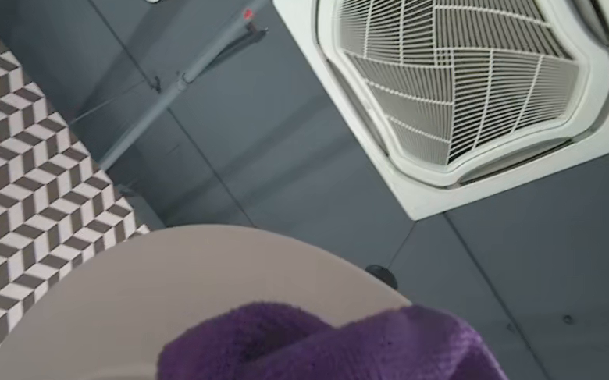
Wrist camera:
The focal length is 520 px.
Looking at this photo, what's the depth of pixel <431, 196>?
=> It's roughly 159.3 centimetres from the lens.
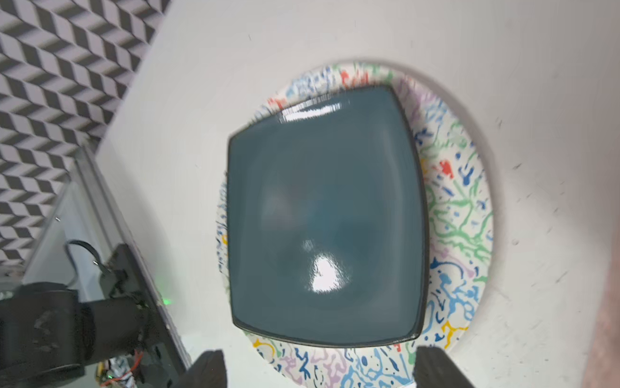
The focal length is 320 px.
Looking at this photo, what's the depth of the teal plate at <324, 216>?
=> It's roughly 25.9 centimetres from the lens.
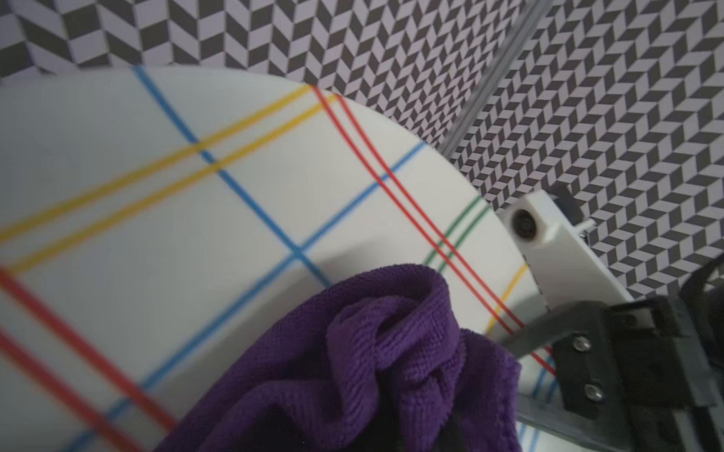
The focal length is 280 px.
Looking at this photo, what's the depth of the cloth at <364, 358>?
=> It's roughly 7.4 centimetres from the lens.
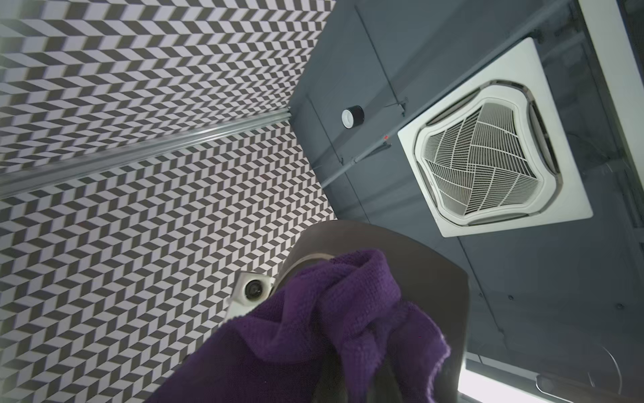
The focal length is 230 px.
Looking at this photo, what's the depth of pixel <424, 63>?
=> It's roughly 151.7 centimetres from the lens.
